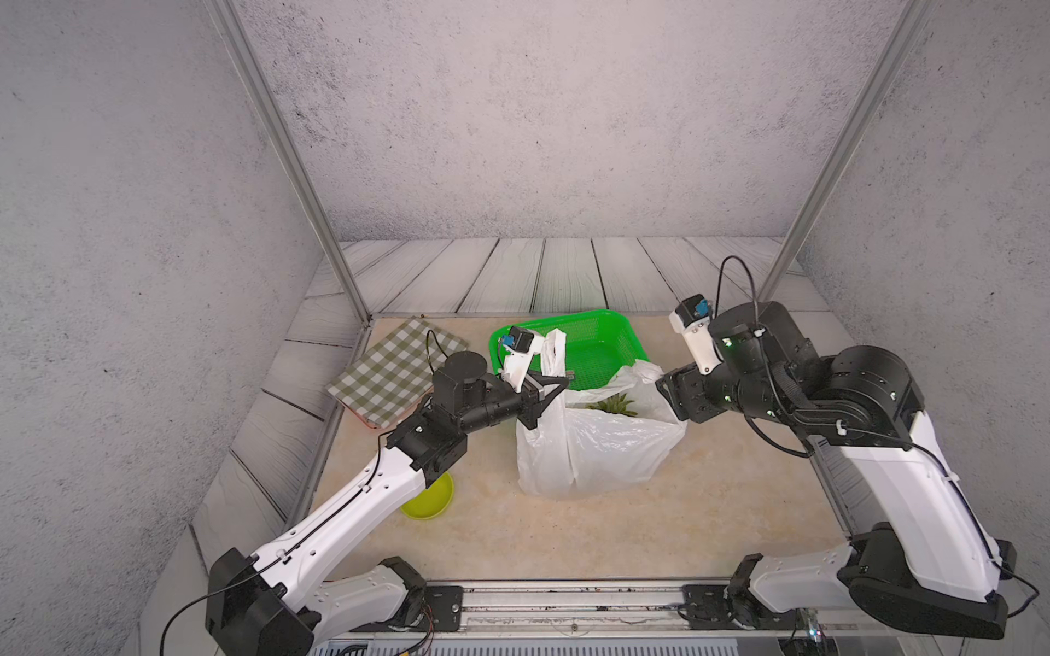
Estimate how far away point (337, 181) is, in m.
0.958
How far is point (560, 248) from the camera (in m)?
1.111
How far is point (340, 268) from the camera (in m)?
1.109
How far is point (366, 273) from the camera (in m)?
1.166
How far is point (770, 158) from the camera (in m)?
0.923
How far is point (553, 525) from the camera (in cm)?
84.9
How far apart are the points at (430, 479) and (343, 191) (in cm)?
77.1
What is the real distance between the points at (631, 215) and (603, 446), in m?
0.614
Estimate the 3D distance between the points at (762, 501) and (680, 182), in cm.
73.1
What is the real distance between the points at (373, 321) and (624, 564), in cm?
95.2
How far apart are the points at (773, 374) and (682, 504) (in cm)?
57.5
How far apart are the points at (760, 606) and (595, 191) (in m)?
0.871
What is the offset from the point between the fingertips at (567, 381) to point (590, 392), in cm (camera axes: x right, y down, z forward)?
4.4, 2.4, 4.8
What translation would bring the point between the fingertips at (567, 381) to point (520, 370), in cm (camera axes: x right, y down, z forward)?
-7.5, -2.4, -7.5
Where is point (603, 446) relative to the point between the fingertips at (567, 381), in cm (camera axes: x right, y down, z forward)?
6.1, 11.0, 1.1
